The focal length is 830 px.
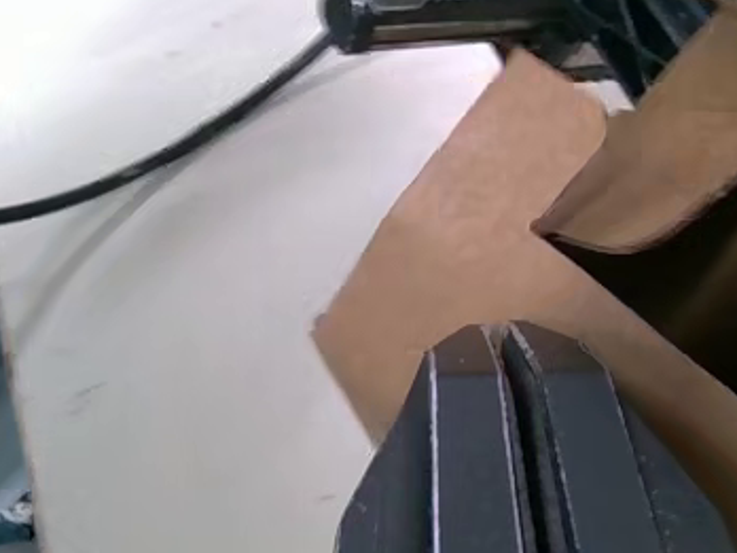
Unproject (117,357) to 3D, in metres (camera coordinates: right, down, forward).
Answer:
(-0.069, 0.023, 0.236)

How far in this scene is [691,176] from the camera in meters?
0.10

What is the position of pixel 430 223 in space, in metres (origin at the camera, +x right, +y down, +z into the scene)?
(0.010, -0.008, 0.127)

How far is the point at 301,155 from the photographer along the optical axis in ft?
0.82

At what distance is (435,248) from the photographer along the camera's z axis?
4.88 inches

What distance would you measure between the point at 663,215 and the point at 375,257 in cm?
4.6

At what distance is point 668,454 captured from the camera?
7.1cm

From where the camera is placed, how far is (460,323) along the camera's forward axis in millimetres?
114

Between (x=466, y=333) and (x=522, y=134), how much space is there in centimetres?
3.8

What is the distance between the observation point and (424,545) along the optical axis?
6.2 cm

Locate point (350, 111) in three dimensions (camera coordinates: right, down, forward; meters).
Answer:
(-0.005, -0.049, 0.253)

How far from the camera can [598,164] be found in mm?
112

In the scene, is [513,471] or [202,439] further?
[202,439]

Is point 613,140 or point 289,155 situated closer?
point 613,140

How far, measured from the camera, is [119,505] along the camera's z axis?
0.688ft

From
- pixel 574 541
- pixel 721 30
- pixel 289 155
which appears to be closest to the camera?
pixel 574 541

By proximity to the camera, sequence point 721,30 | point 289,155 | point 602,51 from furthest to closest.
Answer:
point 289,155 > point 602,51 > point 721,30

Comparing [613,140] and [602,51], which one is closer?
[613,140]

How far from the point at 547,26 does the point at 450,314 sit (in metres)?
0.07

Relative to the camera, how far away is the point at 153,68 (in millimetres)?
299

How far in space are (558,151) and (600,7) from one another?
50 millimetres

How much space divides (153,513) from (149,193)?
104 mm

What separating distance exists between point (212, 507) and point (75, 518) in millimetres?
40
